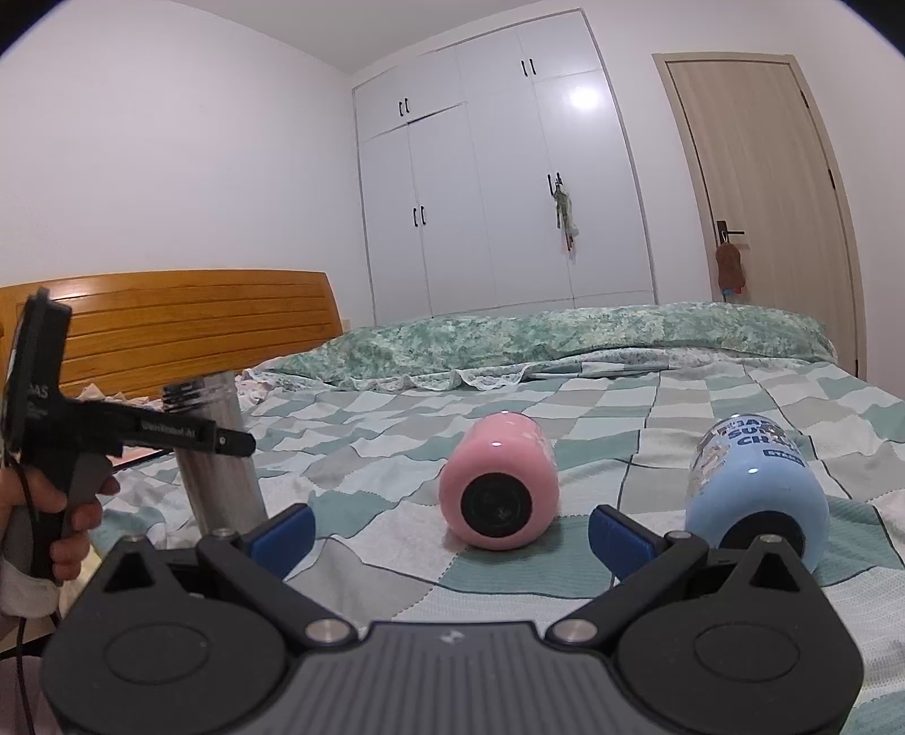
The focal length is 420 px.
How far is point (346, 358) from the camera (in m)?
1.392
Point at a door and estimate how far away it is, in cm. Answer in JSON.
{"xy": [758, 198], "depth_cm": 151.4}
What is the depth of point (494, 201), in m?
2.173
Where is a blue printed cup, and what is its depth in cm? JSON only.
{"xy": [755, 492], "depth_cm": 14.8}
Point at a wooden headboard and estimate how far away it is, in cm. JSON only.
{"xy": [187, 323], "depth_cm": 142.2}
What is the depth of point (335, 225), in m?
2.365
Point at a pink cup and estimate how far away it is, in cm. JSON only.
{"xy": [501, 481], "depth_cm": 25.6}
